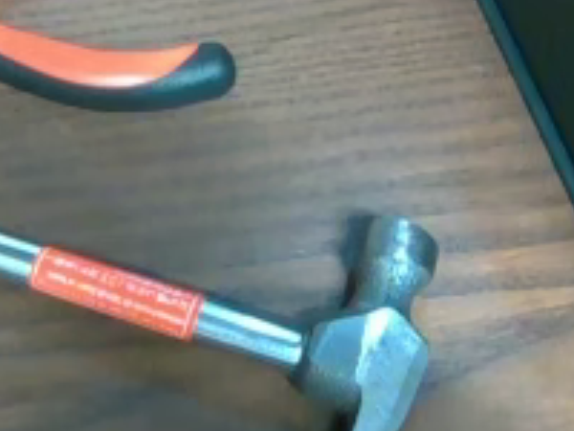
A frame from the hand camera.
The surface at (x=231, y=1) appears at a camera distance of 9.3 inches.
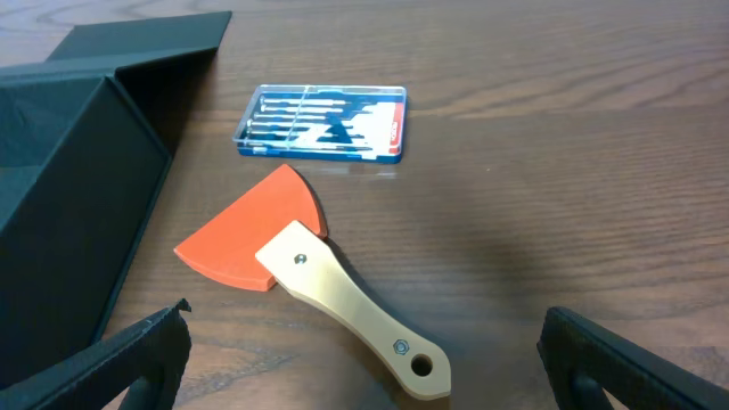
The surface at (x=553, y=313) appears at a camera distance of 3.6 inches.
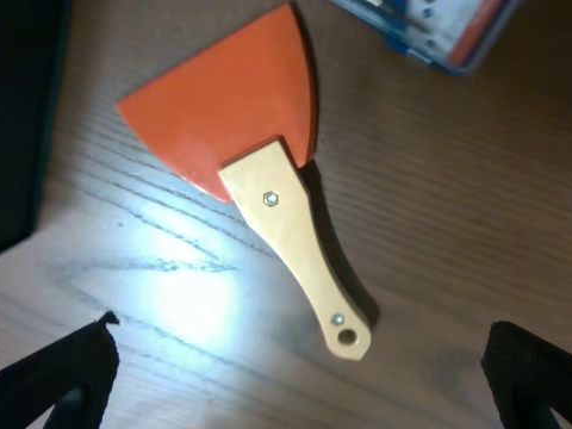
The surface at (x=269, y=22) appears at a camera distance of 6.9 inches.
